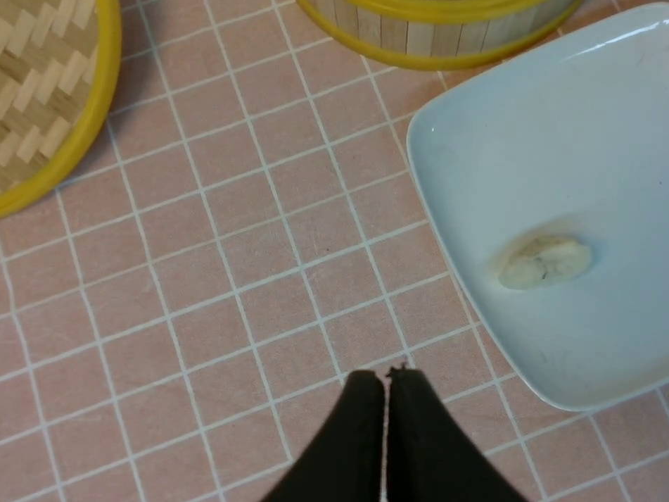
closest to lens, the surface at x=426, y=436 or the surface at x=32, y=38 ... surface at x=426, y=436
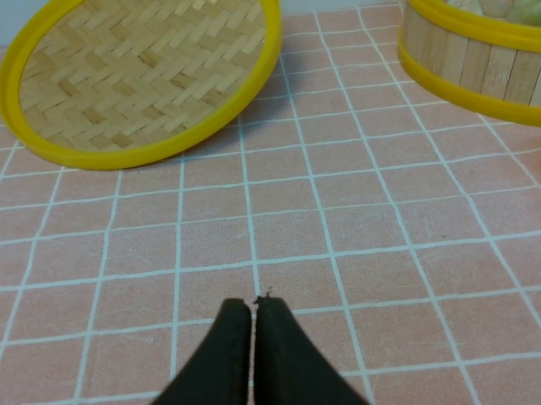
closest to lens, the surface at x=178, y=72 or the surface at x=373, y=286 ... surface at x=373, y=286
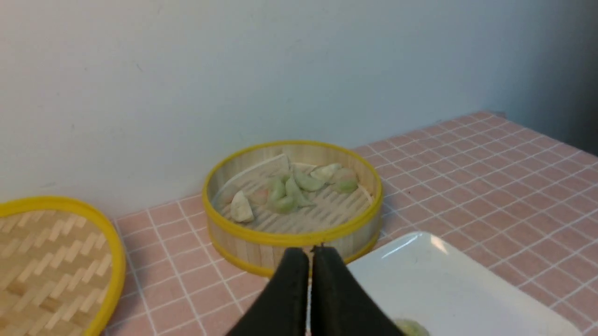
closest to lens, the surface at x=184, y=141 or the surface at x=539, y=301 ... surface at x=539, y=301
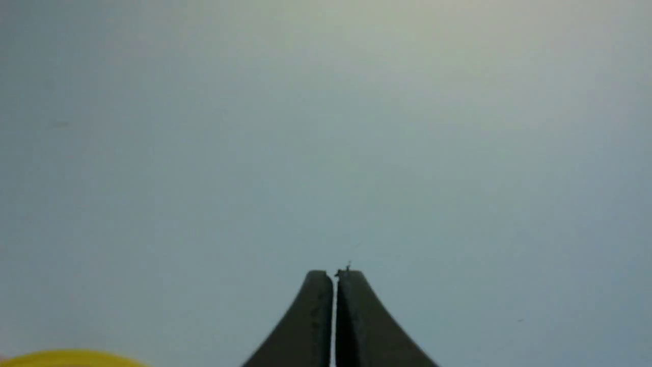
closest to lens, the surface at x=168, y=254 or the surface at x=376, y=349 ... surface at x=376, y=349
